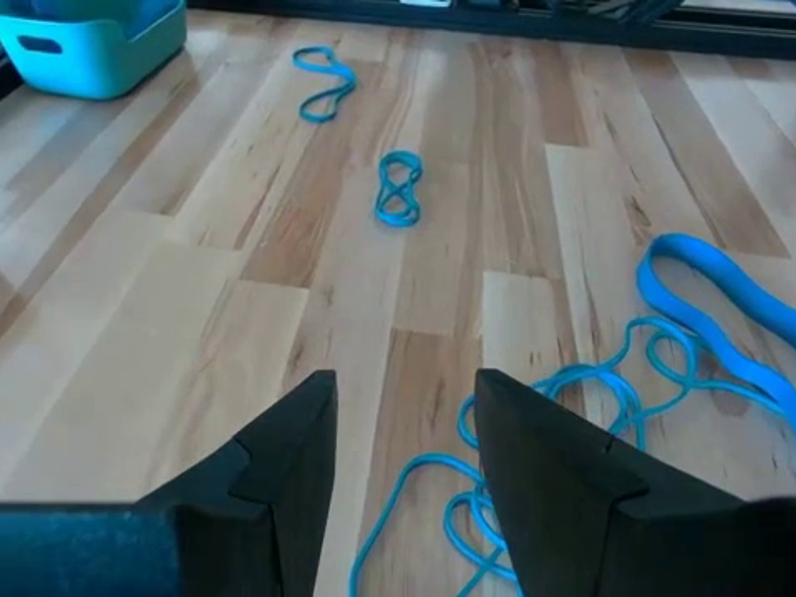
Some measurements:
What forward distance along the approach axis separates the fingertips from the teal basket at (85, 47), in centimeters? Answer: around 30.7 centimeters
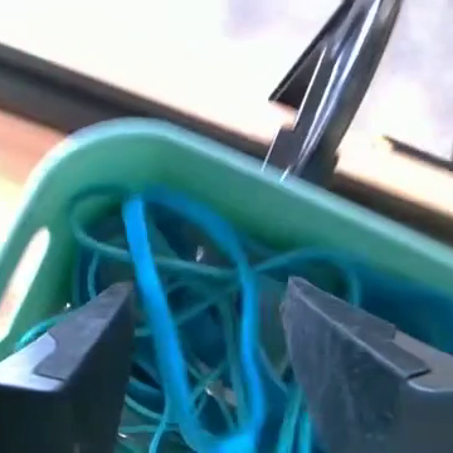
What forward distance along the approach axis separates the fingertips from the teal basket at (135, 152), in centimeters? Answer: around 1.9 centimeters
